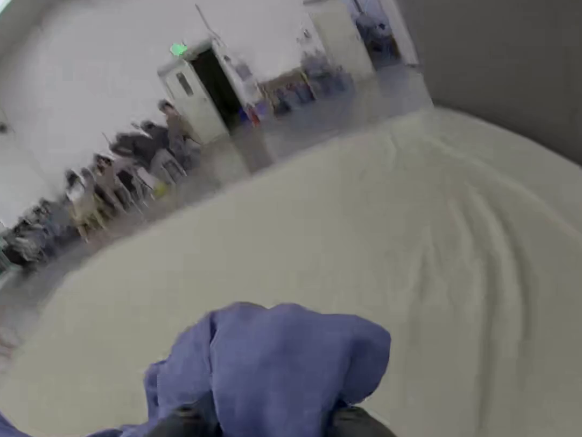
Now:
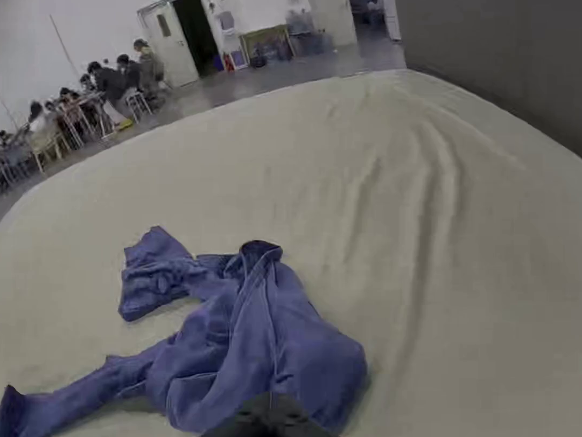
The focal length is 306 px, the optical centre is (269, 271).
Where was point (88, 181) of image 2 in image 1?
[123, 278]
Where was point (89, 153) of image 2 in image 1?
[132, 226]
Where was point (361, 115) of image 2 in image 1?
[397, 189]
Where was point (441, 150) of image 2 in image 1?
[492, 234]
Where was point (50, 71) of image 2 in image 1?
[80, 138]
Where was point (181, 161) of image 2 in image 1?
[212, 263]
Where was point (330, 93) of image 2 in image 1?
[359, 157]
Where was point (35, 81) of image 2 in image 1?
[67, 149]
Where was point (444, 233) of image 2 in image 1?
[503, 374]
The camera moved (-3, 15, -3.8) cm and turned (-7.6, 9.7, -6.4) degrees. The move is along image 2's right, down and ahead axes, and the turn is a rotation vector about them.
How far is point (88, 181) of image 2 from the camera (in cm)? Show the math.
Match in image 1: (123, 278)
Lens distortion: too large to triangulate
Depth ≈ 93.4 cm
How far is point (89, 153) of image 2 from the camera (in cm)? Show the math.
Match in image 1: (132, 226)
Lens distortion: too large to triangulate
Depth ≈ 380.9 cm
